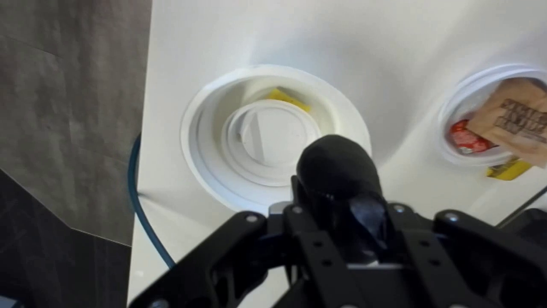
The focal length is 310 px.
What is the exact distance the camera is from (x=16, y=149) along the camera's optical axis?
61.74 inches

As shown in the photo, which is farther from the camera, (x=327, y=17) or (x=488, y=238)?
(x=327, y=17)

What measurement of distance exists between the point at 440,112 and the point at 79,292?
9.725 feet

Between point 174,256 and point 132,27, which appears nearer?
point 174,256

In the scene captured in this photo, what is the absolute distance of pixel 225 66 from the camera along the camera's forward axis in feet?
0.89

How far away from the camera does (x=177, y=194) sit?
379 millimetres

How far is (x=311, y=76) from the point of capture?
0.720 feet

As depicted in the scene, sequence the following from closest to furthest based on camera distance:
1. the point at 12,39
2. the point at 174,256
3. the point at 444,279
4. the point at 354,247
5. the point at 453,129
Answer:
1. the point at 444,279
2. the point at 354,247
3. the point at 453,129
4. the point at 174,256
5. the point at 12,39

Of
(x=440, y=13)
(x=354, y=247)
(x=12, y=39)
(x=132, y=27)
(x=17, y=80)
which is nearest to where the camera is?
(x=354, y=247)

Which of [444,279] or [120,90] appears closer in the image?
[444,279]

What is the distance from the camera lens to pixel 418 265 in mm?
87

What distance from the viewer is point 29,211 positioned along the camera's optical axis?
1.88m

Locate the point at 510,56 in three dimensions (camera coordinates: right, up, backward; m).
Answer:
(0.178, 0.075, -0.237)

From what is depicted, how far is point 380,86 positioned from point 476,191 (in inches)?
6.27

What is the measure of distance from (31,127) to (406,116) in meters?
1.72

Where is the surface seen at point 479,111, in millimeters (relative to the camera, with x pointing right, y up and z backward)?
(158, 35, -243)

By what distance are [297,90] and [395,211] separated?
0.546ft

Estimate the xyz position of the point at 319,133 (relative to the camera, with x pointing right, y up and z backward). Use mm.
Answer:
(42, 21, -298)

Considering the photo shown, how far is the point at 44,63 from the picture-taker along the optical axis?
123.6 cm

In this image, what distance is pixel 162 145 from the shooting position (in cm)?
33.5

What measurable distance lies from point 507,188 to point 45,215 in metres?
2.27

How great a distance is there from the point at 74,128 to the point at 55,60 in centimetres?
31.9

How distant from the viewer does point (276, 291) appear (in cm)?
50.4
